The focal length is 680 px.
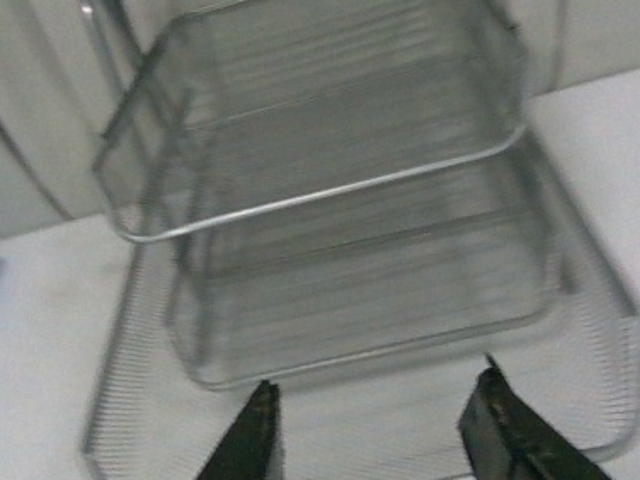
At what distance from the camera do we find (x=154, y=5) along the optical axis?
60.3 centimetres

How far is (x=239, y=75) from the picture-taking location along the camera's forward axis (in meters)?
0.660

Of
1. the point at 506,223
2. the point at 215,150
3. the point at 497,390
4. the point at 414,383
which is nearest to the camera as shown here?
the point at 497,390

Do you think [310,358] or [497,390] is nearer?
[497,390]

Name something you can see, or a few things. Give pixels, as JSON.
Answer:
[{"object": "rack", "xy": [325, 145]}]

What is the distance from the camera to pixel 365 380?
45.8cm

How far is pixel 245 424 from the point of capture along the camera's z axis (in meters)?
0.086

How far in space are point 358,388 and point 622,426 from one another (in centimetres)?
20.3

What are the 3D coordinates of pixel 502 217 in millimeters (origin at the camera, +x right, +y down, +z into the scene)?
(144, -18, 543)

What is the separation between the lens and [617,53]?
2.224 ft

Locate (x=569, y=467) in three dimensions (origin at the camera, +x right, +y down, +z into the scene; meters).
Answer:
(0.028, 0.026, 0.077)

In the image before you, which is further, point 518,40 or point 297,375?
point 297,375

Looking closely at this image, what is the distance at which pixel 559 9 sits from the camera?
0.645m

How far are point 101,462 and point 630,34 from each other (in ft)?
2.023

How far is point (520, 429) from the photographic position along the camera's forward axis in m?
0.084

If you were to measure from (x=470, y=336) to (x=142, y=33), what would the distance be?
399mm

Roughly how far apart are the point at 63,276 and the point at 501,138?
19.08 inches

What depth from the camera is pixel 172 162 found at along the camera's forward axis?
22.70 inches
